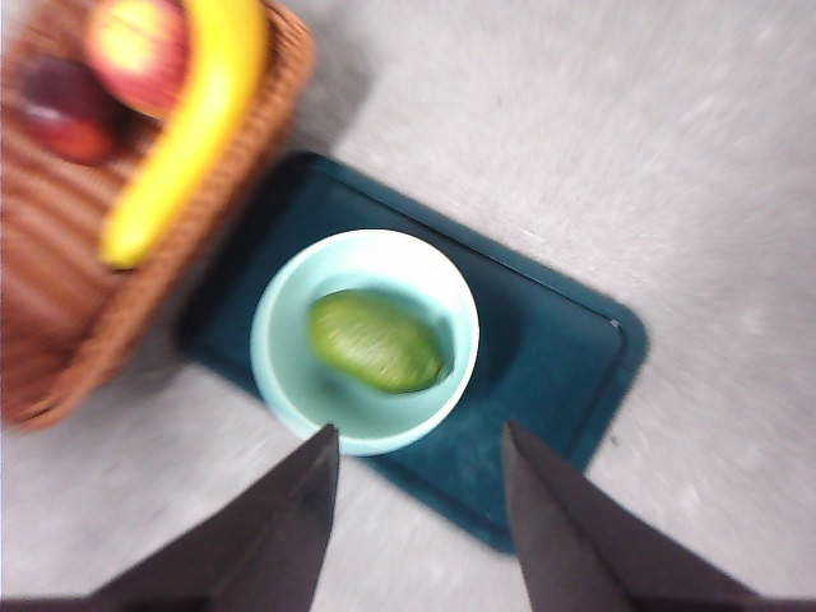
**Question:** Viewed in portrait after a clockwise quarter-turn, does the bowl at (283, 307) lie toward the top or bottom?
**Answer:** Top.

**Question:** To look directly at the bowl at (283, 307), should a person facing the camera head-on turn right or left?
**Answer:** Right.

